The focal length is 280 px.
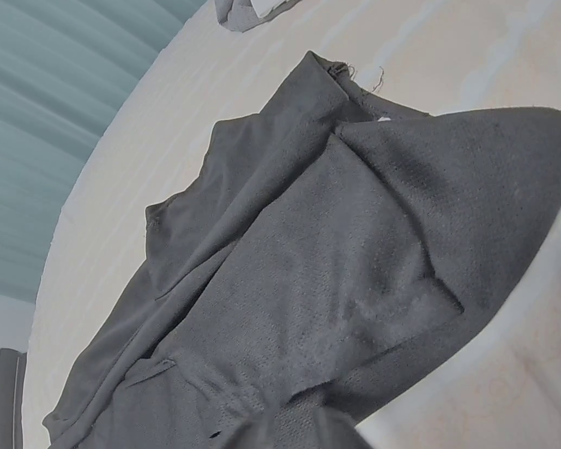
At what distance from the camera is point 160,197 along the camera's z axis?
0.313 meters

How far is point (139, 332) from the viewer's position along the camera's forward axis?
0.199 meters

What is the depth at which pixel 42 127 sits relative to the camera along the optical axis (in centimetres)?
126.8

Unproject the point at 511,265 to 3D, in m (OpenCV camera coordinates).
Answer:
(0.078, 0.012, 0.078)

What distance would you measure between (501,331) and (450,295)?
0.024 metres

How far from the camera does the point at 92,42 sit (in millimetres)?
1145

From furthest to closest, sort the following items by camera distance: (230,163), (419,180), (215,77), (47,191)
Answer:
(47,191)
(215,77)
(230,163)
(419,180)

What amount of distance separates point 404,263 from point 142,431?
0.697 ft

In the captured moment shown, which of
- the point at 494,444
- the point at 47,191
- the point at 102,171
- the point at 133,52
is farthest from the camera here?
the point at 47,191

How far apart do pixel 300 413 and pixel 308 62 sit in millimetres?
217

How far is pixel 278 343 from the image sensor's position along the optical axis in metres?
0.111

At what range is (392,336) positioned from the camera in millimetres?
87

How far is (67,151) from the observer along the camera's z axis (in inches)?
55.68

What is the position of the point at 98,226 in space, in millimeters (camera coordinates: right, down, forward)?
(-345, -5, 484)

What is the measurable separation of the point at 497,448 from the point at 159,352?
200mm

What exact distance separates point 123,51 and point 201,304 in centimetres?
161.3

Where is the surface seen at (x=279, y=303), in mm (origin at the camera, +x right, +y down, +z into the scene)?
(0, 36, 125)

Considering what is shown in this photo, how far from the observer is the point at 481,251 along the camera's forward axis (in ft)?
0.278

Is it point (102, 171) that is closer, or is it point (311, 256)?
point (311, 256)

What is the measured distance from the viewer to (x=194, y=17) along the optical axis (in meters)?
0.961

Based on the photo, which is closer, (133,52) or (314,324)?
(314,324)

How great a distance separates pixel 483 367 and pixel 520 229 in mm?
49
